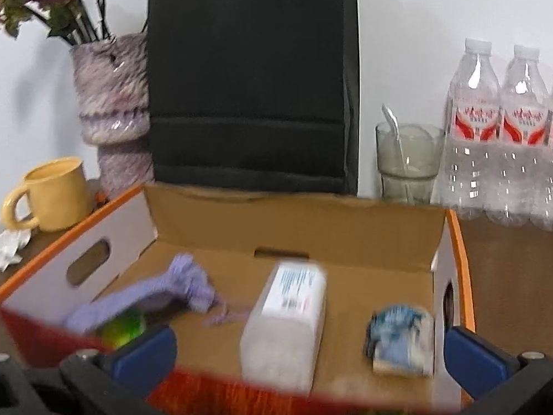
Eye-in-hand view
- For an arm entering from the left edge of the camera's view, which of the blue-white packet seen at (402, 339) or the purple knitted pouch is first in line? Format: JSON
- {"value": "the purple knitted pouch"}
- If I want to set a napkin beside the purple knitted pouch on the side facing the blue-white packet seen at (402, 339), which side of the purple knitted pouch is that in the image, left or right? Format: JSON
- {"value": "right"}
